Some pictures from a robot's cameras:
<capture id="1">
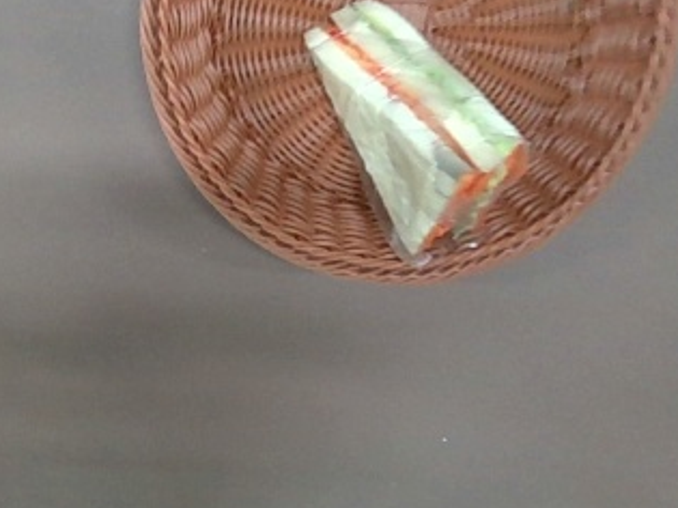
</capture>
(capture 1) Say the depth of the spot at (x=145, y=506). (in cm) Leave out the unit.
60.0

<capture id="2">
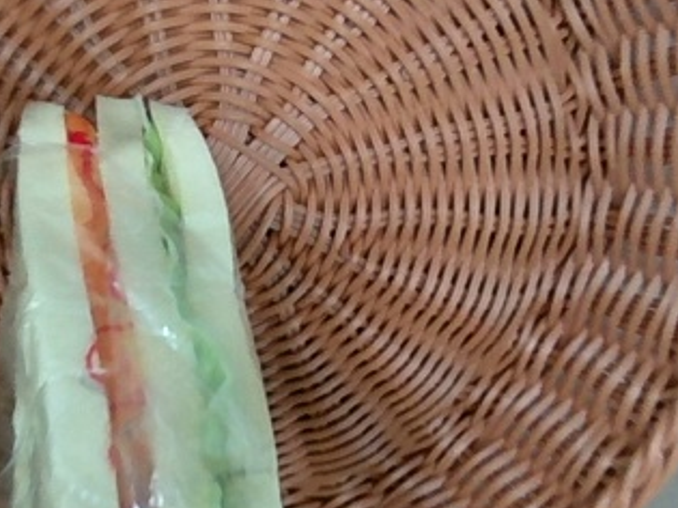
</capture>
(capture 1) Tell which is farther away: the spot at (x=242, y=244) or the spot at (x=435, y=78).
spot at (x=242, y=244)

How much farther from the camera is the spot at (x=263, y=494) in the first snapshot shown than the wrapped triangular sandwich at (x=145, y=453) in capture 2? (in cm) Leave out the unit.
44.2

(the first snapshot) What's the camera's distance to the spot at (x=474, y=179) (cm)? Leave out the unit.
41.7

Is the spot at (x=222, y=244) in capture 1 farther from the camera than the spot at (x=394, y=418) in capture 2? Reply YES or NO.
YES.

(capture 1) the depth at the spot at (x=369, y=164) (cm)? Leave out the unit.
49.8

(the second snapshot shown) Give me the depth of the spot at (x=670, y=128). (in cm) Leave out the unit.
23.8

